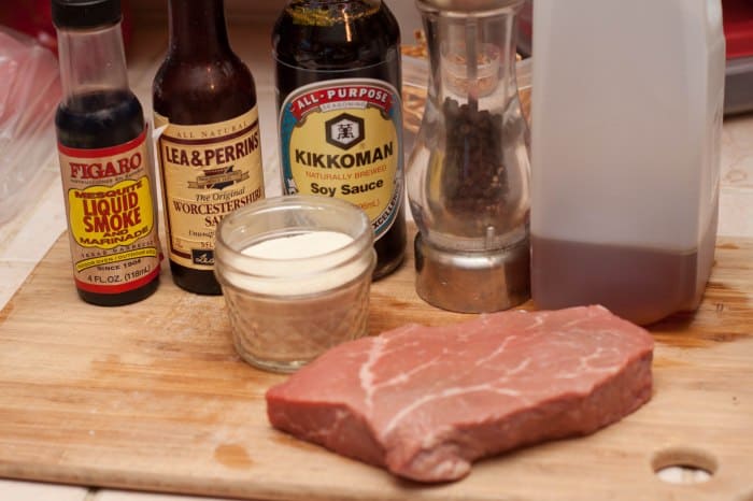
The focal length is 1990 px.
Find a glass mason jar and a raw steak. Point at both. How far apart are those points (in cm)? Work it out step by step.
Glass mason jar: pixel (294, 278), depth ≈ 83.6 cm
Raw steak: pixel (467, 387), depth ≈ 78.9 cm
Offset across the image ≈ 8.2 cm
Depth offset = 83.6 - 78.9 = 4.7 cm
Straight-line distance = √(offset across the image² + depth offset²) = √(8.2² + 4.7²) = 9.5 cm
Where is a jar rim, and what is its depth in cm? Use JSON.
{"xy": [292, 227], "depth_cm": 89.4}
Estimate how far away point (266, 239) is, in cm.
88.9
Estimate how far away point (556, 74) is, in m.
0.832
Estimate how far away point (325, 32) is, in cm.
87.2
